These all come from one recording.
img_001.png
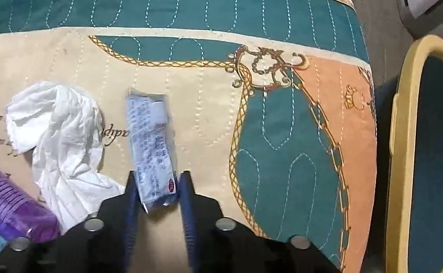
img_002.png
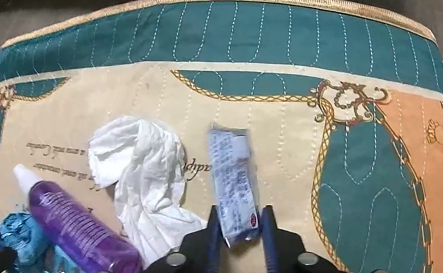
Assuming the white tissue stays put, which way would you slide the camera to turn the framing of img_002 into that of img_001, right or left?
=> Right
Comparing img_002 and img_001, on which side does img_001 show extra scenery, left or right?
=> Right
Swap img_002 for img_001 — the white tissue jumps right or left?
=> Left
